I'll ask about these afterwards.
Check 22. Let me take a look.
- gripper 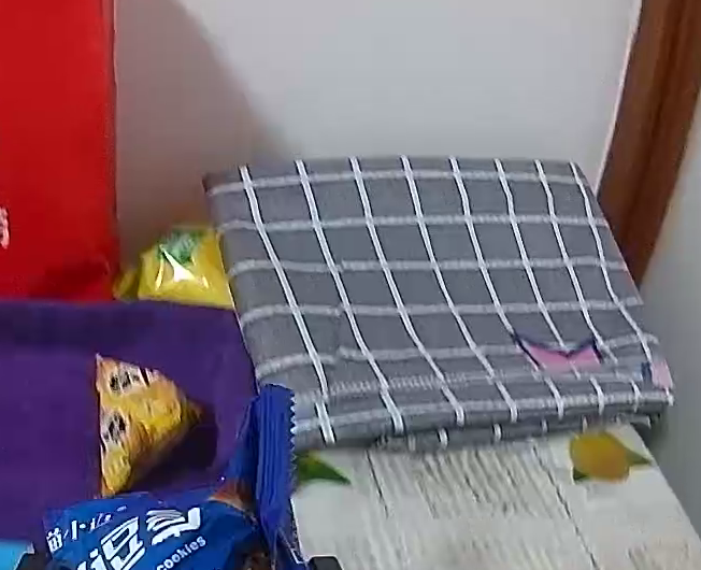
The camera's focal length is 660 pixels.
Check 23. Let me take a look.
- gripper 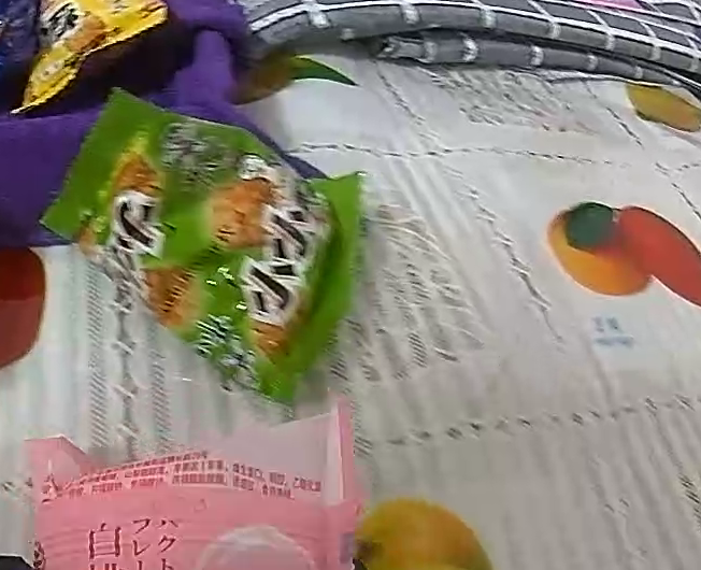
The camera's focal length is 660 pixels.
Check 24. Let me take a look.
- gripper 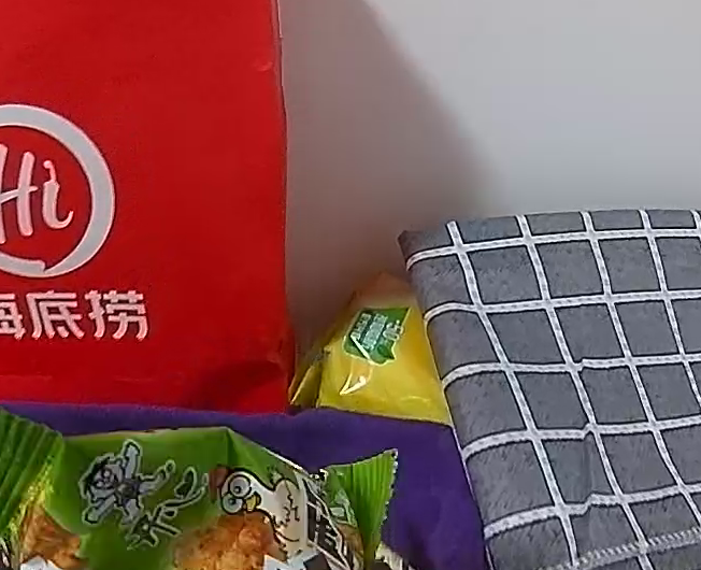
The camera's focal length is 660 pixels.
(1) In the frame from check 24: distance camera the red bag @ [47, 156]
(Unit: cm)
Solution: That's 24.9 cm.
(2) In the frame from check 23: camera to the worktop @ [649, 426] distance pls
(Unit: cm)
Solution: Close to 17.8 cm.
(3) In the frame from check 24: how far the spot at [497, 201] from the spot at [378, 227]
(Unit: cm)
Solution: About 7.7 cm apart.
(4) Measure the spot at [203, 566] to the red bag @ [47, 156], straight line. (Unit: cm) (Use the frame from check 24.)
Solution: It comes to 20.7 cm.
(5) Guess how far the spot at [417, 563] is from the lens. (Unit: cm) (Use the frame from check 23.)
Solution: Roughly 13.7 cm from the viewpoint.
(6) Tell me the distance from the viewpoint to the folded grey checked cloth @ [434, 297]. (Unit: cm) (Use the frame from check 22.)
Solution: 47.5 cm, roughly.
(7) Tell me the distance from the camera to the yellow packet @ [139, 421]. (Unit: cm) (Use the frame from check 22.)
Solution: The yellow packet @ [139, 421] sits about 31.0 cm away.
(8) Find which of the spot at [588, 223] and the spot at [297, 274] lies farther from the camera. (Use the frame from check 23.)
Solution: The spot at [588, 223], it's more distant.
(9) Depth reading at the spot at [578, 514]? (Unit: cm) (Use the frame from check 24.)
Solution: I'd estimate 27.3 cm.
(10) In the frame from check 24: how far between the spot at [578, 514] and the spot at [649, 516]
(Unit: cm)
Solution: Roughly 4.1 cm in a straight line.
